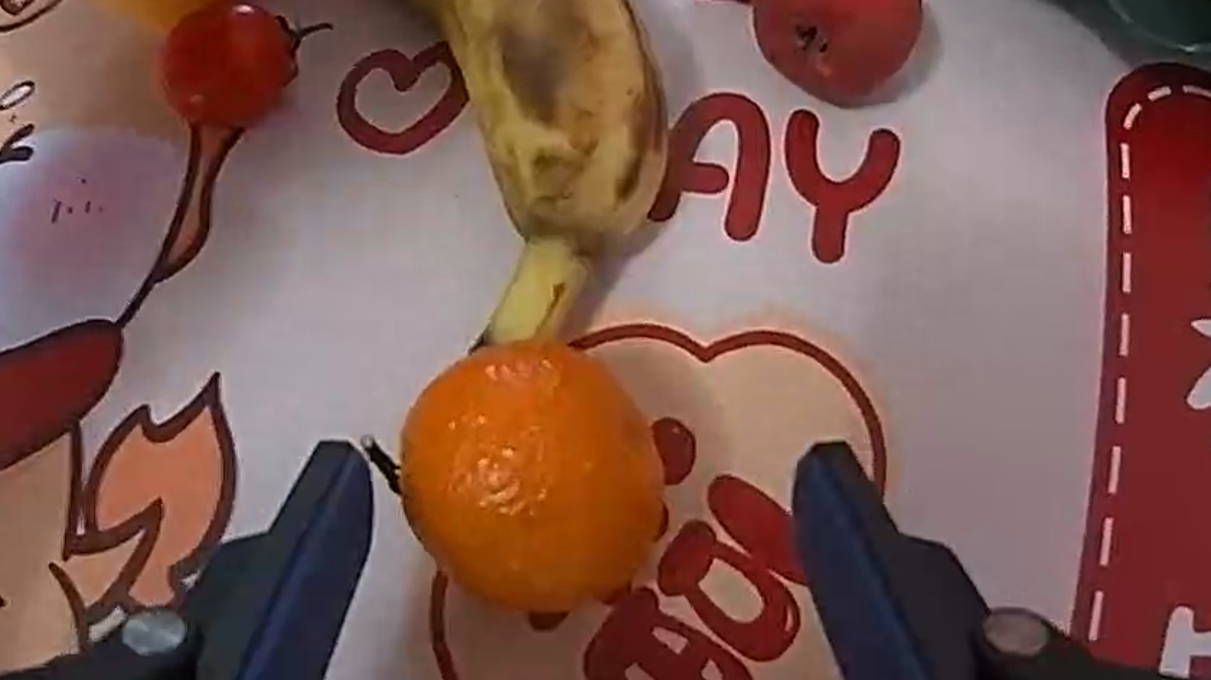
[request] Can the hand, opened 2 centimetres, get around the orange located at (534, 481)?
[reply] nope
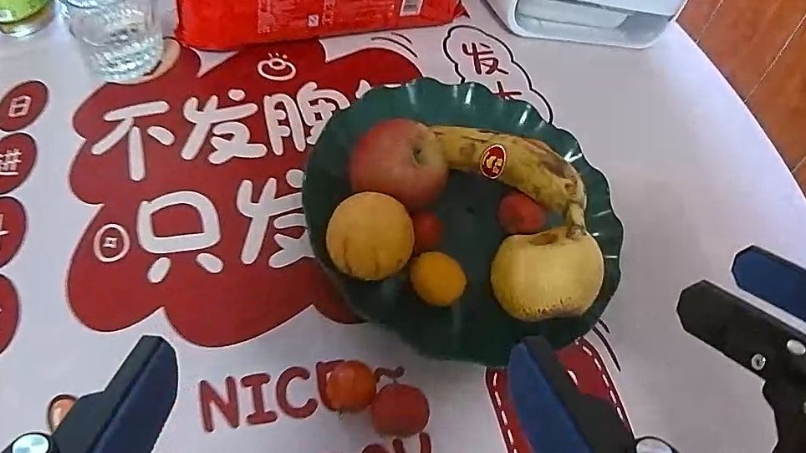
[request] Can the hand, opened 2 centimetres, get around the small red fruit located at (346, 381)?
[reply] nope
